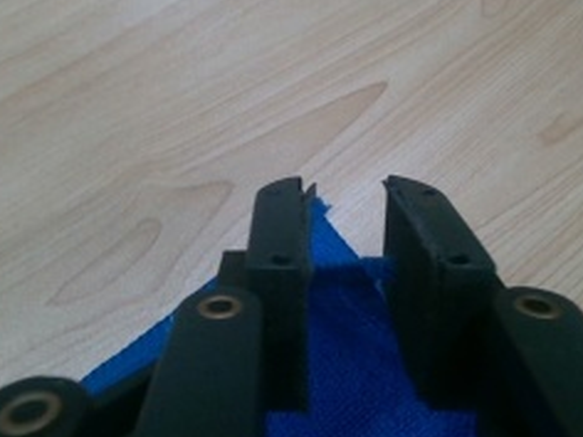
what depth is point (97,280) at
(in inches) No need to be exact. 6 in
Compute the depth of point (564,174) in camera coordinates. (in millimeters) 196 mm
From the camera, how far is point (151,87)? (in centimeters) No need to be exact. 18 cm
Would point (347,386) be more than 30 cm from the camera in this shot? no
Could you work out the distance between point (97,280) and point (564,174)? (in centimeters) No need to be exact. 16 cm
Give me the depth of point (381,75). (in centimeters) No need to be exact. 20 cm
